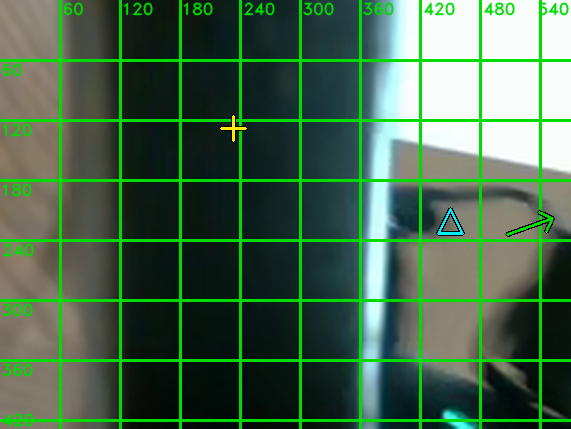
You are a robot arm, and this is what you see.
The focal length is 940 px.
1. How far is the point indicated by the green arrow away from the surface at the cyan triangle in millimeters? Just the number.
107
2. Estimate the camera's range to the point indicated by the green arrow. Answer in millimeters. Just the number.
1014
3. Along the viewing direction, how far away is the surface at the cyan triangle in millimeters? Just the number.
1020
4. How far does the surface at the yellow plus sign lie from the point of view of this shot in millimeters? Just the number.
49
